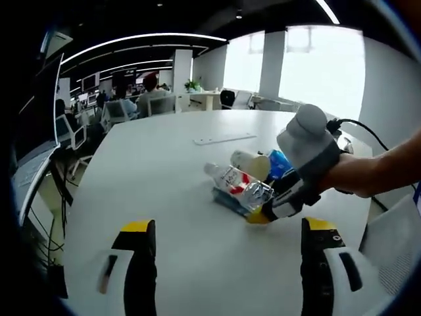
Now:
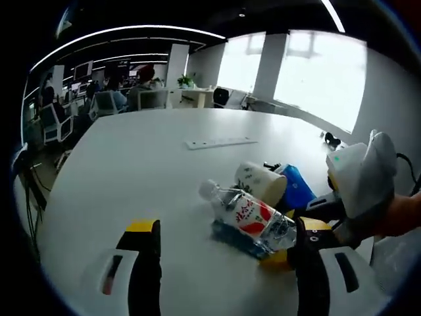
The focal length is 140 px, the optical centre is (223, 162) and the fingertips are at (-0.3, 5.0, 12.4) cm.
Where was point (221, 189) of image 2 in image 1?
[219, 167]
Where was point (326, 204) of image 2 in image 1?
[294, 172]
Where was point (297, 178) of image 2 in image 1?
[281, 160]
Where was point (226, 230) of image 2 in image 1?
[221, 195]
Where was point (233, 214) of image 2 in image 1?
[224, 182]
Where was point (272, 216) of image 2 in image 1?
[250, 181]
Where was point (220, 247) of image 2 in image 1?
[217, 208]
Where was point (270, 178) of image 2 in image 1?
[253, 156]
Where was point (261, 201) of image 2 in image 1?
[245, 173]
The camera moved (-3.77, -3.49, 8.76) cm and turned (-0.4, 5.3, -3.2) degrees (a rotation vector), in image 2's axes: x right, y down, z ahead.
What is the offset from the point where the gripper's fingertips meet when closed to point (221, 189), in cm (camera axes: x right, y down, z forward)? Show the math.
In image 1: (219, 167)
Lens distortion: small
Without the rotation = (219, 167) rotated by (0.4, -5.3, 3.2) degrees = (206, 165)
Parallax in y = 165 − 189 = -24 px
Pixels from centre = 165 − 162 = 3 px
Depth = (focal length × move down − pixels from centre × move ahead) / parallax = (140 × (-3.49) − 3 × 8.76) / (-24) = (-488.6 − 26.28) / (-24) = -514.88 / (-24) = 21.5 cm
Right of the camera = (x − centre x) × depth / focal length = (221 − 223) × 21.5 / 140 = -0.3 cm
Down from the camera = (y − centre y) × depth / focal length = (189 − 162) × 21.5 / 140 = 4.1 cm
Offset = (right, down, depth) − fingertips = (-0.3, 4.1, 21.5) − (-0.3, 5.0, 12.4) = (0.0, -0.9, 9.1) cm
Between the fingers? no
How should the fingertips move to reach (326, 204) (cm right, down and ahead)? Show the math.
In image 1: (294, 172)
Lens distortion: too large to triangulate
Depth by eye ≈ 14.5 cm
Right of the camera ≈ 13.9 cm
Down from the camera ≈ 5.7 cm
Offset = (right, down, depth) − fingertips = (13.9, 5.7, 14.5) − (-0.3, 5.0, 12.4) = (14.2, 0.7, 2.1) cm
Between the fingers? no
